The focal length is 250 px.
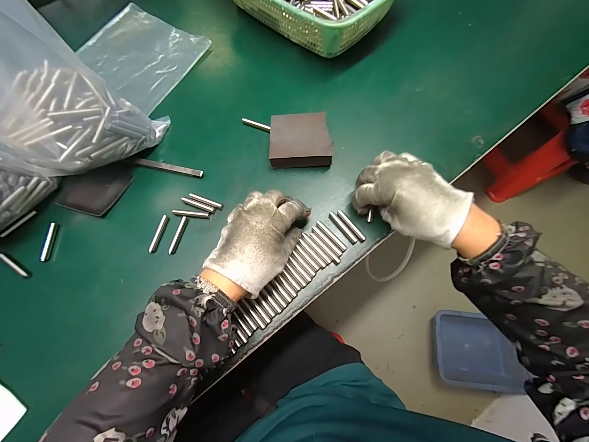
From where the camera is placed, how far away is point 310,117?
13.23 inches

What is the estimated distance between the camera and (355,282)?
1.023m

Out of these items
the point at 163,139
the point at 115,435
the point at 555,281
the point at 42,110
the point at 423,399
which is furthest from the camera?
the point at 423,399

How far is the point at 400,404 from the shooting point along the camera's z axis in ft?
1.247

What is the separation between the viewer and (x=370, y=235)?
0.306 meters

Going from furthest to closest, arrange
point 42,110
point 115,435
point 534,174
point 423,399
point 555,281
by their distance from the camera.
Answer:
1. point 534,174
2. point 423,399
3. point 42,110
4. point 555,281
5. point 115,435

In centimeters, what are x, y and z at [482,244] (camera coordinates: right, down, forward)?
(17.4, 2.1, 22.9)

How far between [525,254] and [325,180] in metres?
0.217

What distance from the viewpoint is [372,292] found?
101.2cm

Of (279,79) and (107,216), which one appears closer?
(107,216)

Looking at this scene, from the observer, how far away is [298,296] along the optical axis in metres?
0.287

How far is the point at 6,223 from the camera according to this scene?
308mm

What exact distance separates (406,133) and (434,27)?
0.781 ft

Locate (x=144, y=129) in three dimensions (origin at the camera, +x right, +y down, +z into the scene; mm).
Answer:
(-204, -124, 339)

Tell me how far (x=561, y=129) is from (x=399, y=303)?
2.683 ft

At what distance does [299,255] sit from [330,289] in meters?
0.758

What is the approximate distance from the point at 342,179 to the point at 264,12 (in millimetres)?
316

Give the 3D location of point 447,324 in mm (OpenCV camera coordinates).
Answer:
(601, 405, 978)

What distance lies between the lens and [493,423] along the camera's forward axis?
34.43 inches

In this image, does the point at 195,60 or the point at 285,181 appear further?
the point at 195,60

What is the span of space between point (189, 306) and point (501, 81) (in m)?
0.531

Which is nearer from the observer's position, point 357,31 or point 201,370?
point 201,370

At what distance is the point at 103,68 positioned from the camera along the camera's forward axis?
420 mm
